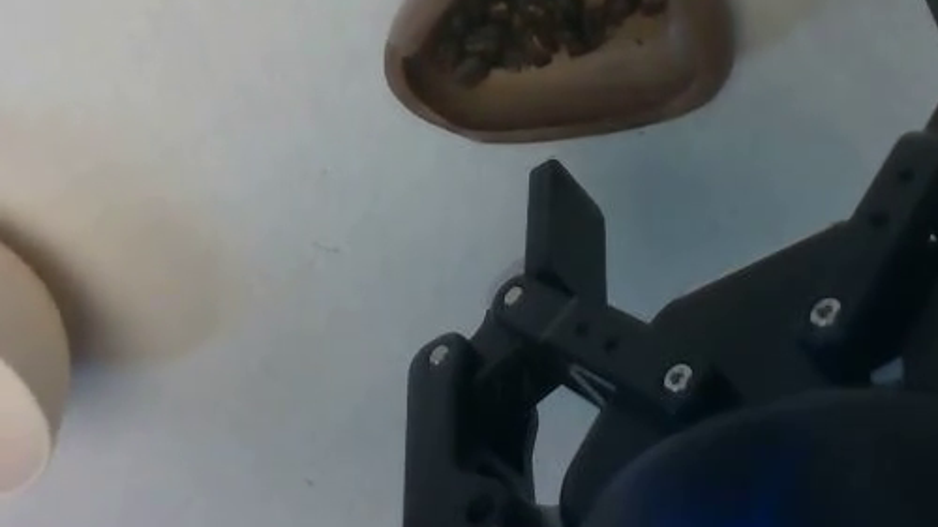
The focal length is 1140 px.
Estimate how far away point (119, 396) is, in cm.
45.5
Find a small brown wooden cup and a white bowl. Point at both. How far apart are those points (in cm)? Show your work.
Small brown wooden cup: at (556, 0), depth ≈ 30.7 cm
White bowl: at (21, 366), depth ≈ 36.2 cm
Gap in the image plane ≈ 20.0 cm
Depth gap = 36.2 - 30.7 = 5.5 cm
Straight-line distance = sqrt(gap in the image plane^2 + depth gap^2) = sqrt(20.0^2 + 5.5^2) = 20.7 cm
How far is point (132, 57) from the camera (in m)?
0.34
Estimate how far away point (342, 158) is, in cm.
36.0
